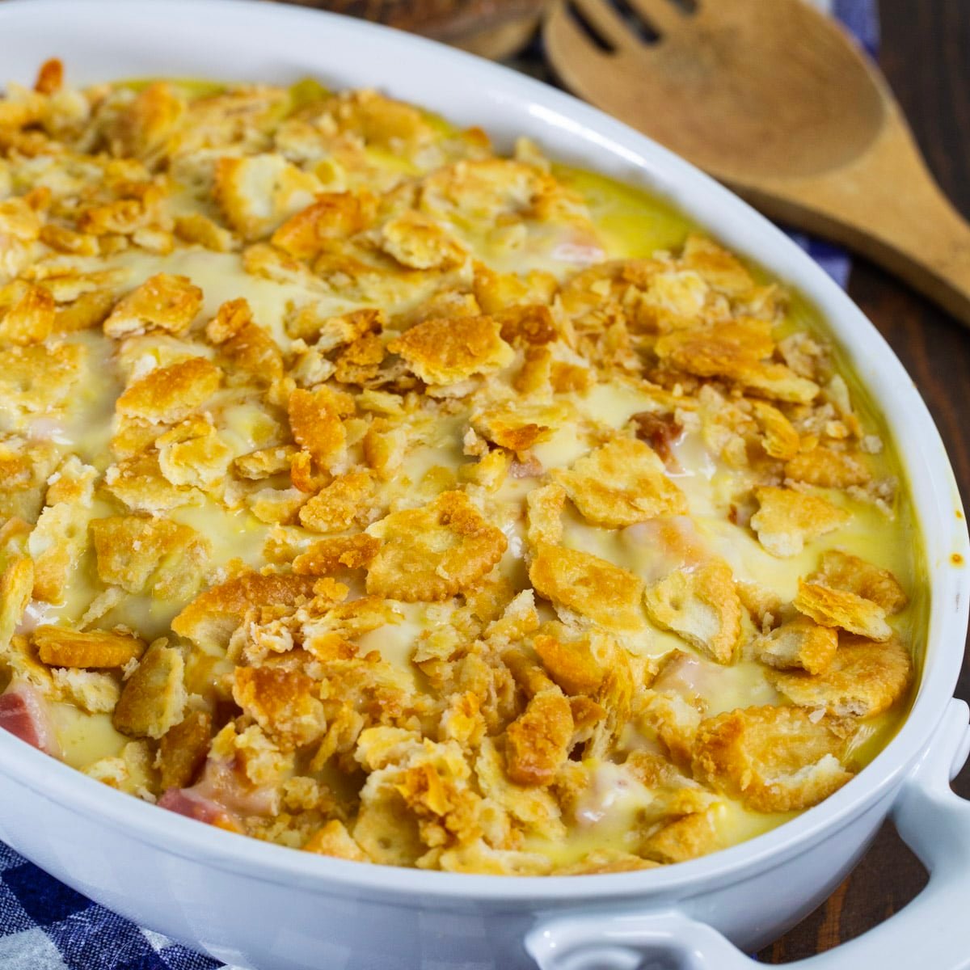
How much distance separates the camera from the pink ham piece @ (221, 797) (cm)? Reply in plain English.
The pink ham piece @ (221, 797) lies at roughly 47.0 centimetres from the camera.
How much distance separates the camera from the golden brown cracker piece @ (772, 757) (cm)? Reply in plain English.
The golden brown cracker piece @ (772, 757) lies at roughly 49.0 centimetres from the camera.
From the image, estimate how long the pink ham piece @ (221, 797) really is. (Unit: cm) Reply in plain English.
Based on the photo, the length of the pink ham piece @ (221, 797) is estimated at 2.7 centimetres.
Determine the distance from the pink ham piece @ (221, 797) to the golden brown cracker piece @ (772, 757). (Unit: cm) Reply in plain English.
The pink ham piece @ (221, 797) and the golden brown cracker piece @ (772, 757) sit about 12.9 centimetres from each other.
